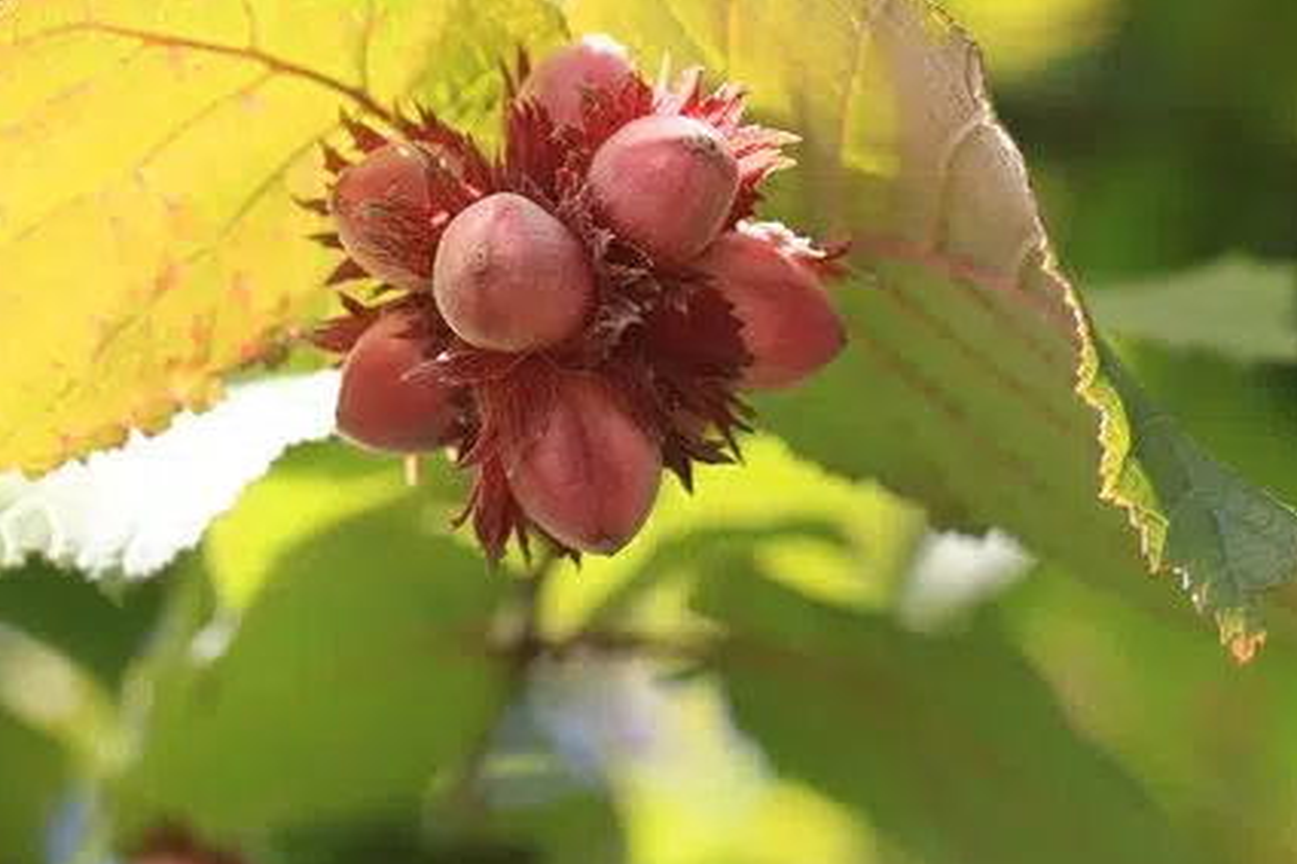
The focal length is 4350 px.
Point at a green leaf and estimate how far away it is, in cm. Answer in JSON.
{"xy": [959, 282], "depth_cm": 42.5}
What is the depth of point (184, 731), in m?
0.506
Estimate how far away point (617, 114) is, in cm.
41.7
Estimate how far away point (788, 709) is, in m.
0.534
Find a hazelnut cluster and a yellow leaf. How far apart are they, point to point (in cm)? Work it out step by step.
Hazelnut cluster: pixel (569, 294), depth ≈ 40.1 cm
Yellow leaf: pixel (132, 145), depth ≈ 42.4 cm
Difference in the image plane ≈ 4.5 cm
Depth difference = 42.4 - 40.1 = 2.3 cm
Total distance = √(difference in the image plane² + depth difference²) = √(4.5² + 2.3²) = 5.1 cm
